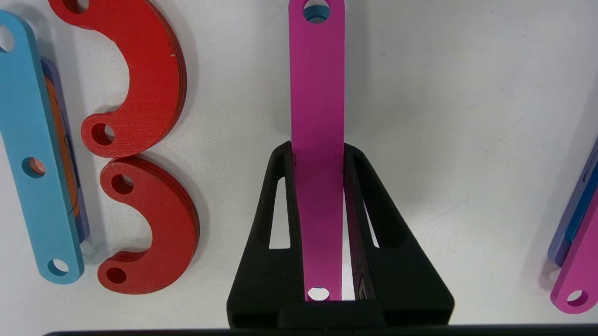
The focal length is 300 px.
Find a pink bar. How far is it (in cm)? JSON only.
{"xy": [316, 93], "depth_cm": 10.5}
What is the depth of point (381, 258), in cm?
7.5
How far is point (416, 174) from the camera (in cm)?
13.7
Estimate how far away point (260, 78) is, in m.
0.125
